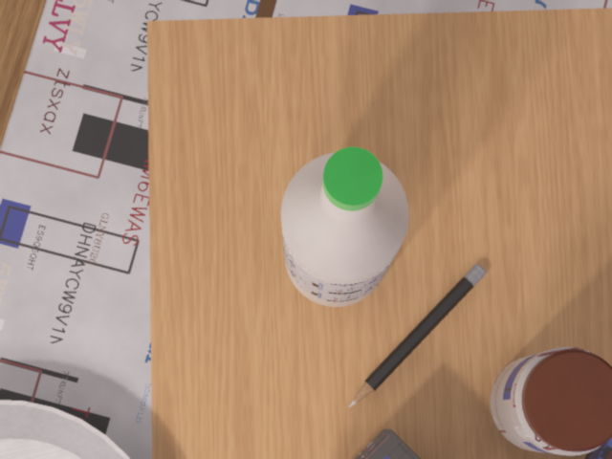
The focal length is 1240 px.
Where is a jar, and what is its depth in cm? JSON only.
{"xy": [555, 402], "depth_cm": 77.0}
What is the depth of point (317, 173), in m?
0.705
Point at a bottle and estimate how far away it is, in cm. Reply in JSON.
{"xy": [342, 226], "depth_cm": 67.8}
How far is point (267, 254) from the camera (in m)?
0.916
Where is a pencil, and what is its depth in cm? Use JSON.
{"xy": [420, 332], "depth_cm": 89.8}
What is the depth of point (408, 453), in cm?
82.1
